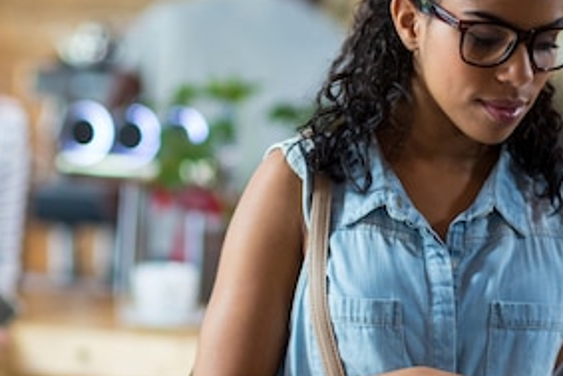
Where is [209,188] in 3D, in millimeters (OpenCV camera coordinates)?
(-152, 0, 3842)

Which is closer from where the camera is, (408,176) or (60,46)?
(408,176)

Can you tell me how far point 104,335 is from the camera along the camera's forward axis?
3491 millimetres

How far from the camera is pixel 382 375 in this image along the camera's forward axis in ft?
5.50

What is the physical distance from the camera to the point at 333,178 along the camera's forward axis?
1.82 meters

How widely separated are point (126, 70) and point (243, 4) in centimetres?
51

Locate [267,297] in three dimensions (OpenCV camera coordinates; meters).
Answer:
(-0.01, 0.11, 1.79)

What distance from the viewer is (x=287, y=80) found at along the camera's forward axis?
5257 mm

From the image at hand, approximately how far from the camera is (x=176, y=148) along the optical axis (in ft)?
12.6

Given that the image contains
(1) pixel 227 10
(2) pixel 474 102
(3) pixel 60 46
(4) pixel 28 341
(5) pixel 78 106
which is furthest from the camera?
(3) pixel 60 46

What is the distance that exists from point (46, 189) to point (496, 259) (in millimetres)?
3144

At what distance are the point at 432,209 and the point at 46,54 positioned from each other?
5.08 metres

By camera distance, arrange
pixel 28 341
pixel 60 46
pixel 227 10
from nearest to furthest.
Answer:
pixel 28 341 → pixel 227 10 → pixel 60 46

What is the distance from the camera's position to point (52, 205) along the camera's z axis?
482cm

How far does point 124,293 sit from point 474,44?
2564mm

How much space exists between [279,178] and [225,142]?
2.09m

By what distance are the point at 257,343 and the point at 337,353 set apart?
0.08 meters

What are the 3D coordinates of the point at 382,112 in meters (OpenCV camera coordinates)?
(0.10, -0.08, 1.85)

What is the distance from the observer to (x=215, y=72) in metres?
5.20

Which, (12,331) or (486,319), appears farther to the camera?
(12,331)

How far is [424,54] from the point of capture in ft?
5.88

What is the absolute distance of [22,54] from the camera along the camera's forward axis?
22.5ft

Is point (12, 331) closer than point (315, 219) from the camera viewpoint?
No
